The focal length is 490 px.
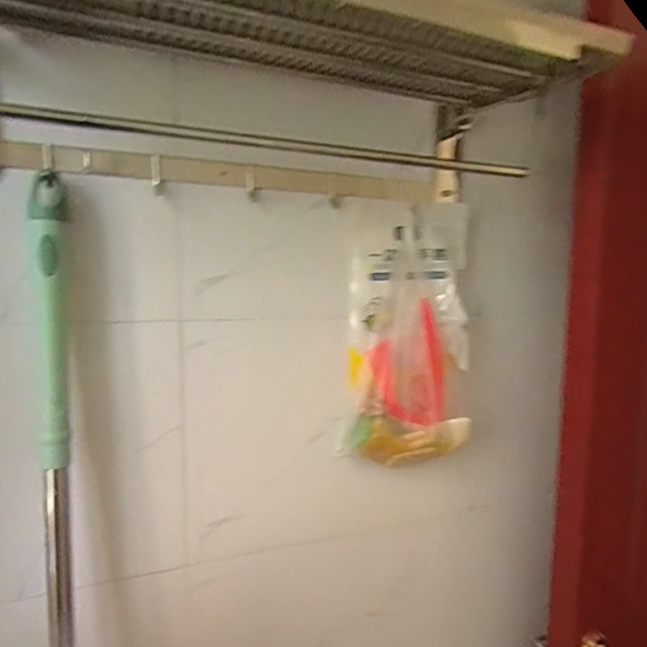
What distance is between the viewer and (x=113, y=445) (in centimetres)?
55.4

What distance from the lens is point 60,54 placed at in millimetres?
496

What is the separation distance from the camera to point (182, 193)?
54.0cm

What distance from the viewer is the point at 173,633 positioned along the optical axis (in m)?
0.59

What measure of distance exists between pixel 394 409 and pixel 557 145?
440 mm

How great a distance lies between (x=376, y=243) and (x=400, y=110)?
171mm

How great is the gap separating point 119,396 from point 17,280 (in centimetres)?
15.8

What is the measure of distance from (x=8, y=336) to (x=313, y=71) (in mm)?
428

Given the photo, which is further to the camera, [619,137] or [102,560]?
[619,137]

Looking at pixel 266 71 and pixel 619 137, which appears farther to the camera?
pixel 619 137

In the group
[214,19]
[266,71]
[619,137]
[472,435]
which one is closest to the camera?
[214,19]

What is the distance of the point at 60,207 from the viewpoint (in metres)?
0.48

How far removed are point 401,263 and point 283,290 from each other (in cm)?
16.0

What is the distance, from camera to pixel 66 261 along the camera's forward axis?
0.49 metres

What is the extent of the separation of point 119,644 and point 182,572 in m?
0.10

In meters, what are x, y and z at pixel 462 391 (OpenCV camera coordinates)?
(0.203, 0.101, 0.716)

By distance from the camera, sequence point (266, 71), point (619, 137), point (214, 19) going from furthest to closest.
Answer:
point (619, 137), point (266, 71), point (214, 19)

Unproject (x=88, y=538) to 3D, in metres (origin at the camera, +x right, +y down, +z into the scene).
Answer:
(-0.266, 0.245, 0.554)

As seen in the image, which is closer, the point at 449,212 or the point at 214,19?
the point at 214,19

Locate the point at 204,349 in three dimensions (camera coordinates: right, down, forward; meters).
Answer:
(-0.140, 0.032, 0.586)

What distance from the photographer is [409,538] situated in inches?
27.33

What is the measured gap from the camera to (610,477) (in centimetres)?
65.7

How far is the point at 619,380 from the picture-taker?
650mm
